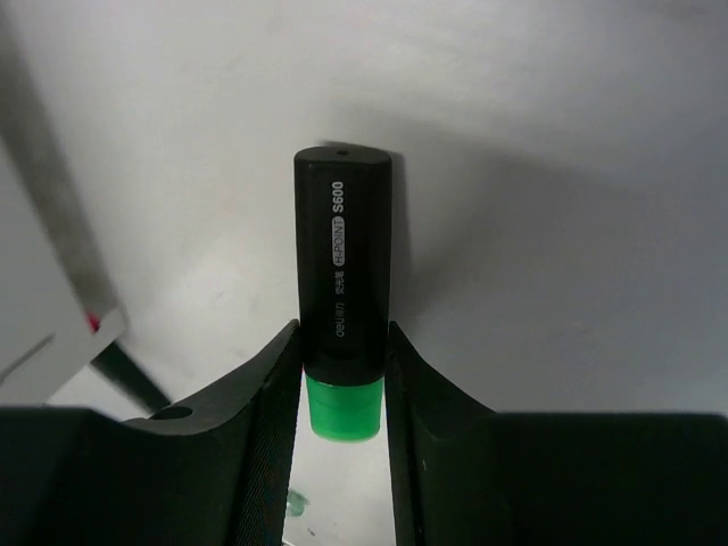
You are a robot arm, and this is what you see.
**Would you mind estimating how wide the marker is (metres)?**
0.025

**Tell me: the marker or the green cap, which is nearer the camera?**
marker

